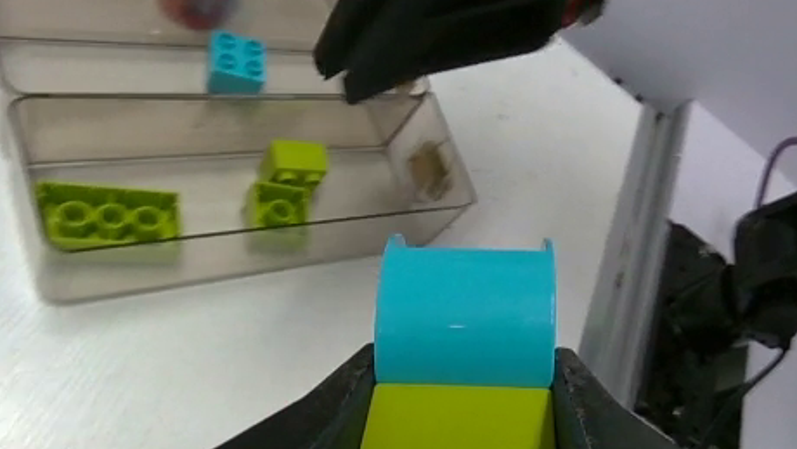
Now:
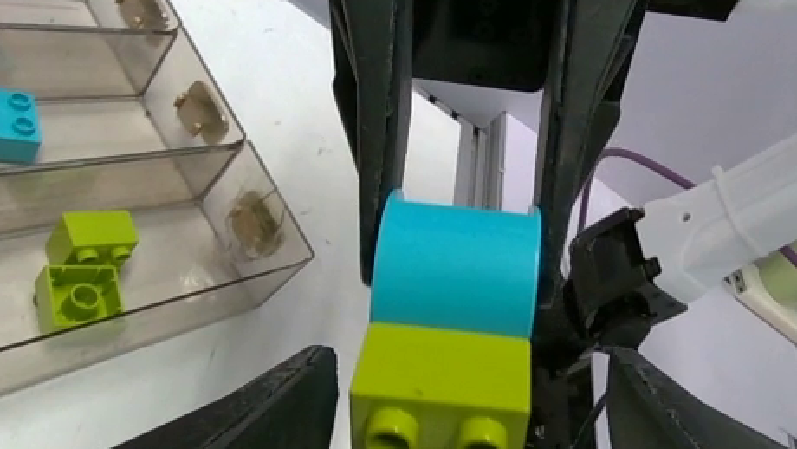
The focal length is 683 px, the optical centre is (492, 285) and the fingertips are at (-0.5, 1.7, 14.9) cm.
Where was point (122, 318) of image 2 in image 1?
[306, 228]
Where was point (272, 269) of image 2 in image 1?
[436, 208]
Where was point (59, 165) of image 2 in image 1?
[274, 96]
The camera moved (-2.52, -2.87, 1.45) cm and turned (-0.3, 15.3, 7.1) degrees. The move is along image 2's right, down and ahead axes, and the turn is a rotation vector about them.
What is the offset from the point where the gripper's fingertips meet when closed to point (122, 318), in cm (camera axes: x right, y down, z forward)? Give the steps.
Match in image 1: (306, 228)
Lens distortion: small
With the camera's turn undone = (306, 228) rotated by (0.3, -15.3, -7.1) degrees = (83, 256)
Parallax in y = 256 - 318 = -62 px
Pixels from centre = 256 - 285 = -29 px
Depth = (focal length * move down - pixels from centre * move ahead) / parallax = (683 * (-2.87) - (-29) * 1.45) / (-62) = (-1960.21 - (-42.05)) / (-62) = -1918.16 / (-62) = 30.9 cm
Right of the camera ≈ -16.9 cm
Down from the camera ≈ 1.5 cm
Offset = (right, down, depth) - fingertips = (-16.9, 1.5, 30.9) - (-0.5, 1.7, 14.9) = (-16.4, -0.2, 16.0) cm
Is that point where the fingertips would close? no
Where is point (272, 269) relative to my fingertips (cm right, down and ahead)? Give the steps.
Match in image 1: (436, 208)
Lens distortion: small
With the camera's turn undone = (436, 208) rotated by (0.3, -15.3, -7.1) degrees = (234, 219)
Parallax in y = 219 - 269 = -50 px
Pixels from centre = 219 - 285 = -66 px
Depth = (focal length * move down - pixels from centre * move ahead) / parallax = (683 * (-2.87) - (-66) * 1.45) / (-50) = (-1960.21 - (-95.7)) / (-50) = -1864.51 / (-50) = 37.3 cm
Right of the camera = (x - centre x) * depth / focal length = (272 - 492) * 37.3 / 683 = -12.0 cm
Down from the camera = (y - centre y) * depth / focal length = (269 - 285) * 37.3 / 683 = -0.9 cm
Offset = (right, down, depth) - fingertips = (-12.0, -0.9, 37.3) - (-0.5, 1.7, 14.9) = (-11.5, -2.6, 22.4) cm
Is that point where the fingertips would close? no
